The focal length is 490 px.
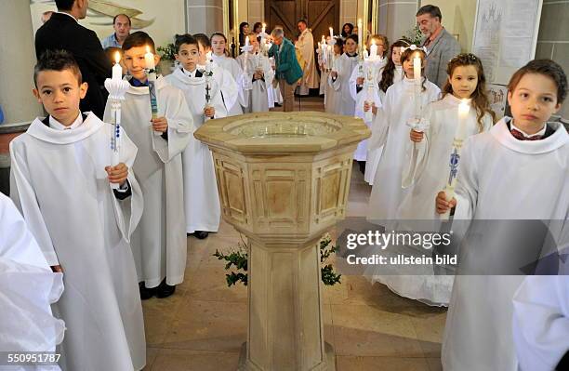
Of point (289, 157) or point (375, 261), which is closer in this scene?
point (289, 157)

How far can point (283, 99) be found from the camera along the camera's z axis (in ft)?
37.6

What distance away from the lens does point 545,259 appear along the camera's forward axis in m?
1.83

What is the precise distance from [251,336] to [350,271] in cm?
163

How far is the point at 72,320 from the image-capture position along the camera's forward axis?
7.63 ft

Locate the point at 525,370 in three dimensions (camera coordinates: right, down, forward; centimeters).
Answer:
(67, 51, 137)

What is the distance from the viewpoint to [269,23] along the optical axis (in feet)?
52.5

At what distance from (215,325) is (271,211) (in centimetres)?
146

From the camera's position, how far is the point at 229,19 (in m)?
10.5

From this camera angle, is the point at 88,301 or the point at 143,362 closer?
the point at 88,301

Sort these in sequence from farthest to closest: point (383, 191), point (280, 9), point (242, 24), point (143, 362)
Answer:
point (280, 9), point (242, 24), point (383, 191), point (143, 362)

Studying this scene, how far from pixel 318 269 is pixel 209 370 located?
913 mm

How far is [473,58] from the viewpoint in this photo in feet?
10.2

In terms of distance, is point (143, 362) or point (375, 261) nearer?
point (143, 362)

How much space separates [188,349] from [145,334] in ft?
1.09

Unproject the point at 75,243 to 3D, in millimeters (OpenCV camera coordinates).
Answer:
(-964, 266, 2277)

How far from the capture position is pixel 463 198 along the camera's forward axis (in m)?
2.37

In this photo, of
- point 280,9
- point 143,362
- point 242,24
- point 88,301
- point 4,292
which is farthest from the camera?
point 280,9

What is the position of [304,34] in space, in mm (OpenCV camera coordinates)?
(562, -4234, 13859)

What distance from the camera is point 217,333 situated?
3.14 m

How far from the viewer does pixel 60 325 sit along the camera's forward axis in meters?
1.65

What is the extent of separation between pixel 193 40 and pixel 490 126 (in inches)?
99.9

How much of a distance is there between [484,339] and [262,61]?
26.5ft
